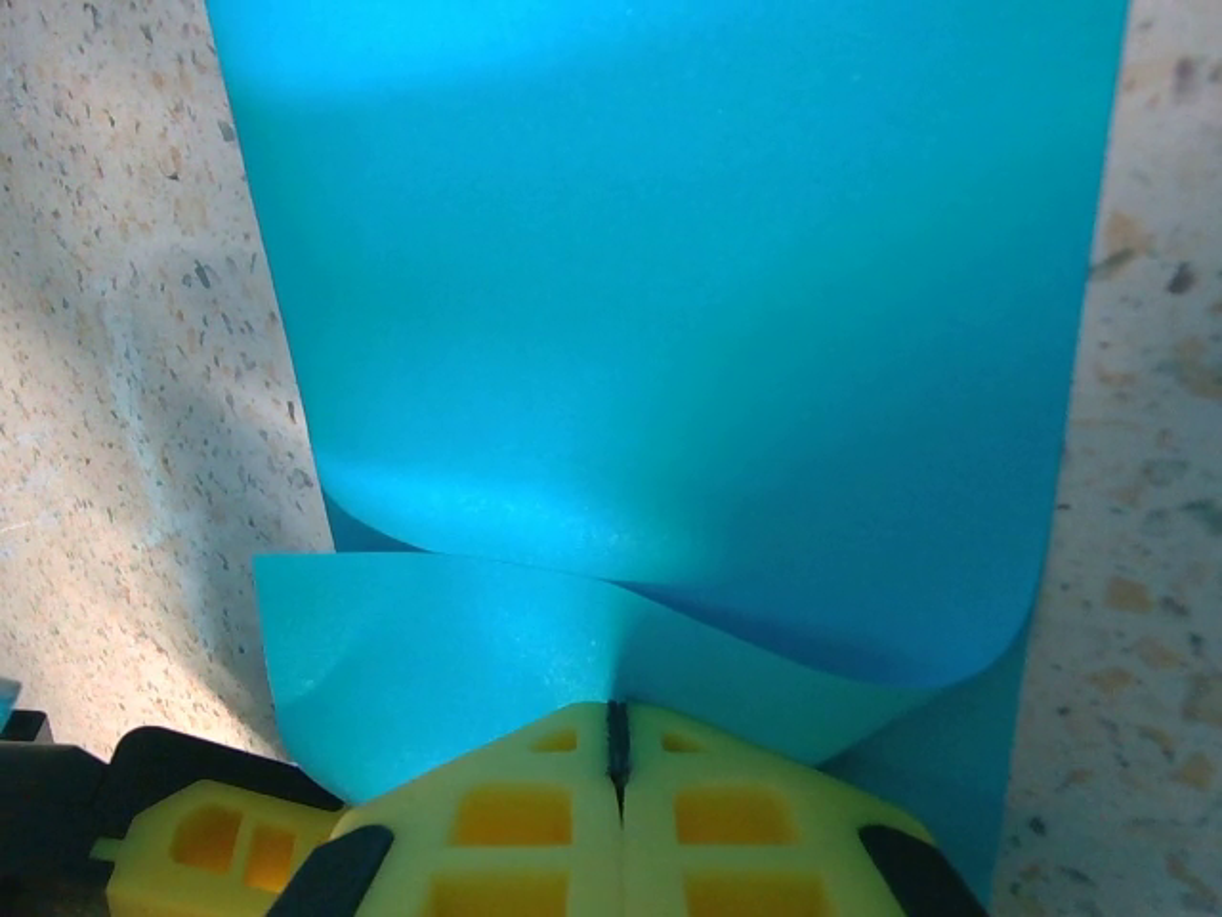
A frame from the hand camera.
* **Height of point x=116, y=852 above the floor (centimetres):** 4
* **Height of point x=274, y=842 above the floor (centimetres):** 2
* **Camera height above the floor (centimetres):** 6
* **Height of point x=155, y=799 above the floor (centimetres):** 3
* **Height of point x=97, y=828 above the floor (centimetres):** 4
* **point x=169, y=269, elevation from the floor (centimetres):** 0
